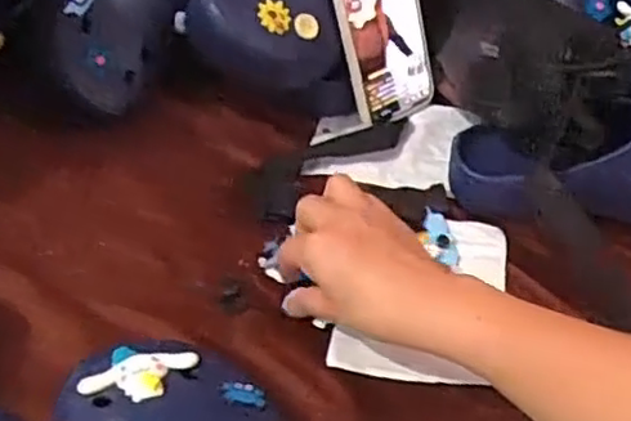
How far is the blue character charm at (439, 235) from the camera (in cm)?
60.1
